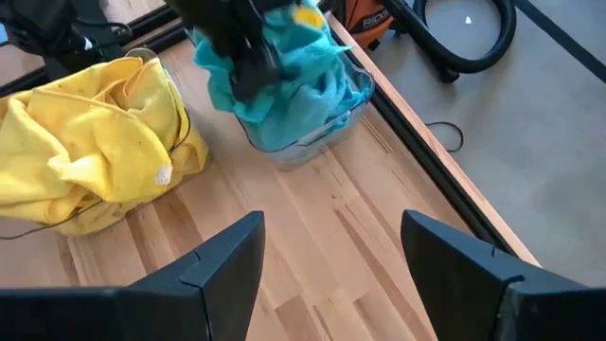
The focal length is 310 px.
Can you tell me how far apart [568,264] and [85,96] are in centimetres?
156.6

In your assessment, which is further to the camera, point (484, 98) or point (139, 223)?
point (484, 98)

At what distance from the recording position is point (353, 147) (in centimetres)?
46.0

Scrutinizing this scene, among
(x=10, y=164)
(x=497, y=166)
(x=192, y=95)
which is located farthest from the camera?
(x=497, y=166)

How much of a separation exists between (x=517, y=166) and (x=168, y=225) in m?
1.386

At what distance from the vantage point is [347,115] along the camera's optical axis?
37.7cm

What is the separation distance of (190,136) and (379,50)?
1.347 metres

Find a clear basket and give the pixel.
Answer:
(312,128)

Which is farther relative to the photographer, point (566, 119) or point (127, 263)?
point (566, 119)

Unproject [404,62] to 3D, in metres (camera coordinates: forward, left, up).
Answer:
(1.488, -0.468, 0.529)

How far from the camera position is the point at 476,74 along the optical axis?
1.442m

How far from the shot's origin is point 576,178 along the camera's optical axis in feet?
4.131

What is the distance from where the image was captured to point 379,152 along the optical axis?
453mm

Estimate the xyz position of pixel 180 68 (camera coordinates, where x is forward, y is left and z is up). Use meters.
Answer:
(0.531, 0.223, 0.178)

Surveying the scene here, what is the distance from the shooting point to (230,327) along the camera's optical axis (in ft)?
0.238

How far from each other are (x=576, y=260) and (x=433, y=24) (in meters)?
1.219

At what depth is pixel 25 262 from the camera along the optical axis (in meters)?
0.440

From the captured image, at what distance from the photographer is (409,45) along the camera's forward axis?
1.517 m
